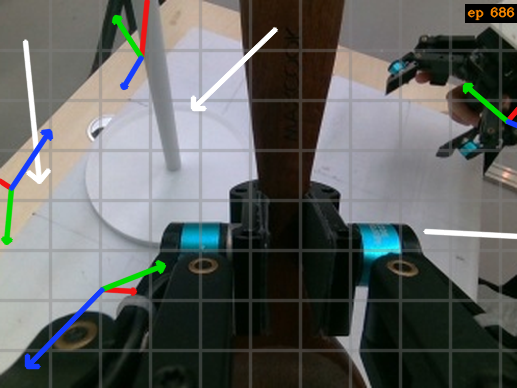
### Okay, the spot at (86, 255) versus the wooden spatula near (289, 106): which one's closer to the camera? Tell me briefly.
The wooden spatula near (289, 106), by the look of it.

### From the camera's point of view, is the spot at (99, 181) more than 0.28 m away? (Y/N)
Y

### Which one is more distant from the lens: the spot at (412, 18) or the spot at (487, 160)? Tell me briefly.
It's the spot at (412, 18).

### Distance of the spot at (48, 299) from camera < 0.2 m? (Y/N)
N

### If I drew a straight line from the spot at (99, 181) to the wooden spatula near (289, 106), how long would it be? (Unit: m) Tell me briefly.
Around 0.383 m, point to point.

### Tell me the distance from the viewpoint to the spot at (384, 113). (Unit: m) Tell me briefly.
Roughly 0.538 m.

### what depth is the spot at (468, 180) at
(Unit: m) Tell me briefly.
0.493 m or so.

